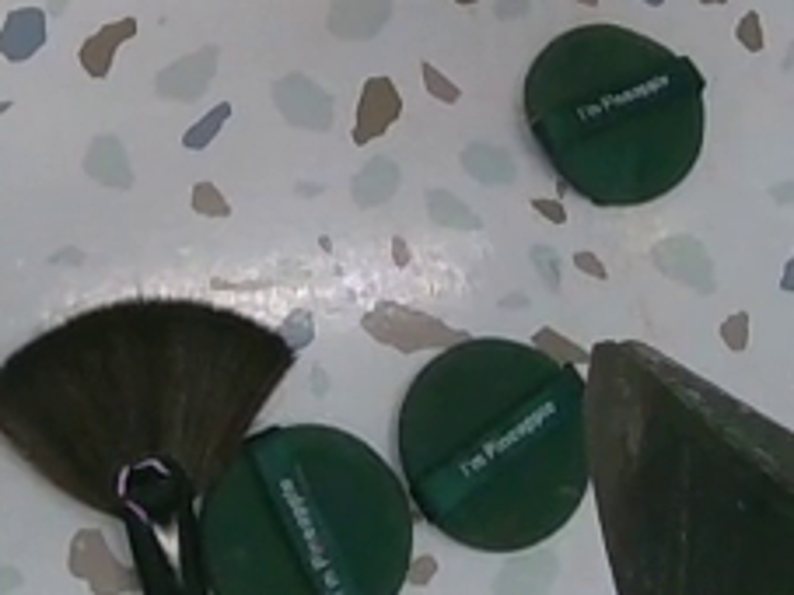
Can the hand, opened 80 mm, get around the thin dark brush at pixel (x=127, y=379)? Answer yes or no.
yes
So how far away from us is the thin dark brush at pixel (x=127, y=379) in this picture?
approximately 323 mm
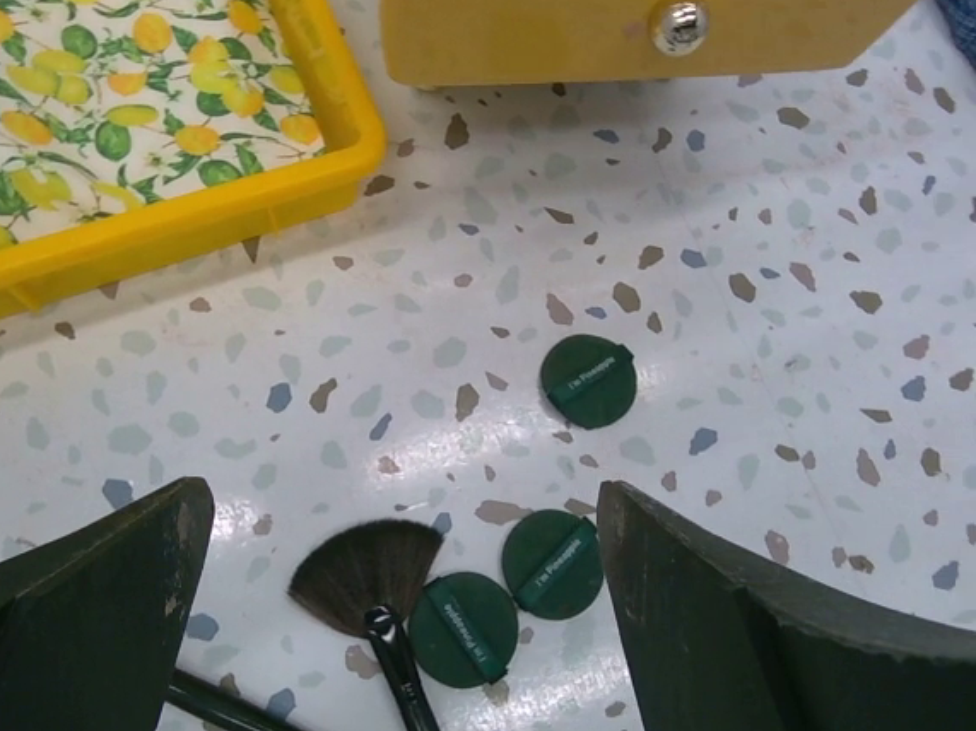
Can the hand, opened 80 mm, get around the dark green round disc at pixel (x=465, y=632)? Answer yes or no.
yes
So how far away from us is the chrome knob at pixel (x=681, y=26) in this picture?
approximately 252 mm
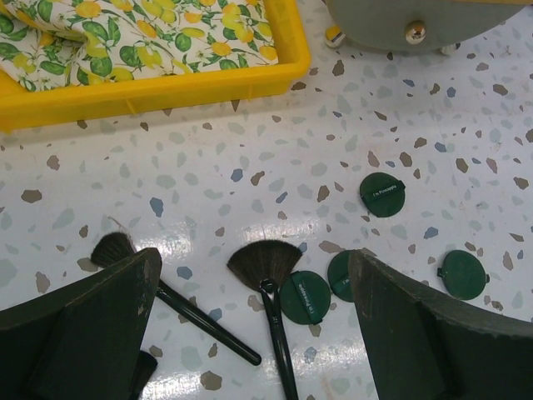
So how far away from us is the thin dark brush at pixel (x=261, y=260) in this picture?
approximately 319 mm
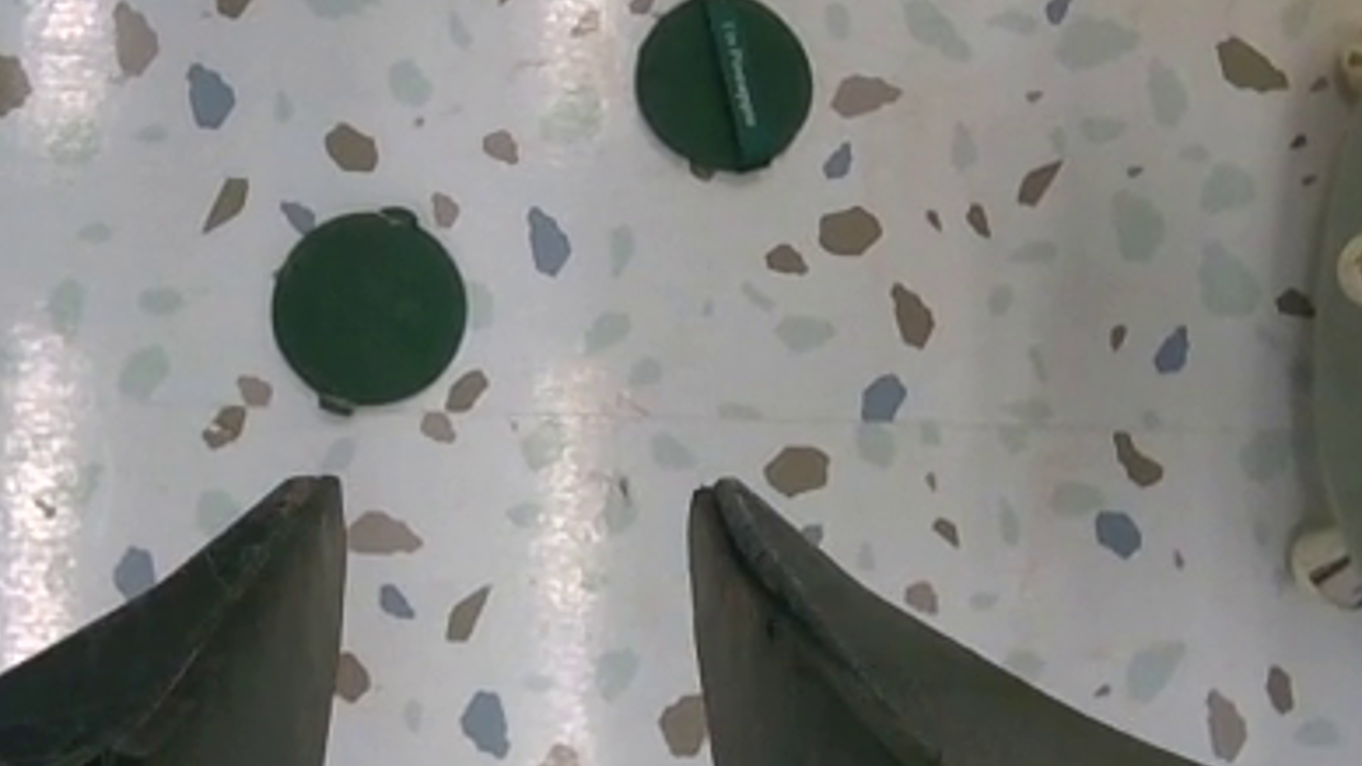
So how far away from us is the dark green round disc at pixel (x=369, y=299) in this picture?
approximately 380 mm
